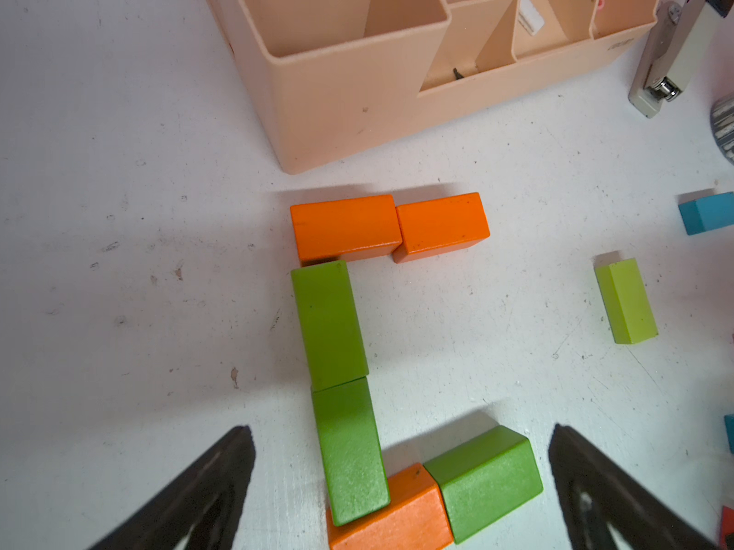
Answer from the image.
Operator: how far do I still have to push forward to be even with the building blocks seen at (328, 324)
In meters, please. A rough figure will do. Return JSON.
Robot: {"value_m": 0.07}
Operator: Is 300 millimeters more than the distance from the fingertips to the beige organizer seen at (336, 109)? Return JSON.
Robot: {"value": true}
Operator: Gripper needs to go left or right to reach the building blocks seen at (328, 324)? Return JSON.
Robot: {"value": "left"}
